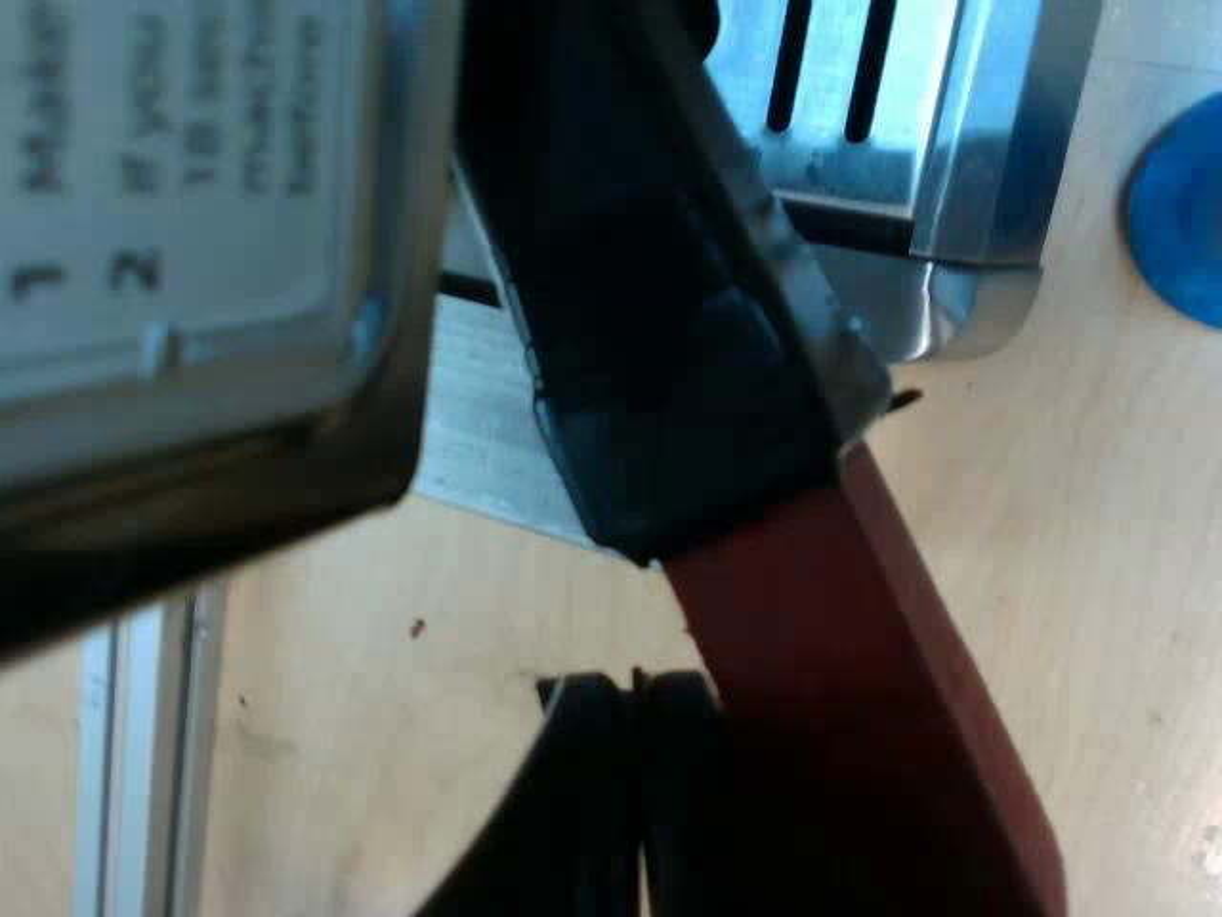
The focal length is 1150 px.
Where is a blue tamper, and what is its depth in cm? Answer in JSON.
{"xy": [1180, 211], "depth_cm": 24.2}
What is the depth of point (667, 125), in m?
0.087
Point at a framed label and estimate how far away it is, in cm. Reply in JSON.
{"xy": [172, 191], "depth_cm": 5.7}
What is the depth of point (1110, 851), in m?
0.283
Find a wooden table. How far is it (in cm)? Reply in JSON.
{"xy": [1070, 497], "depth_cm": 26.8}
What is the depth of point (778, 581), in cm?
9.4
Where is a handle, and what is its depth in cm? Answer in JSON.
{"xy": [659, 325], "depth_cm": 9.0}
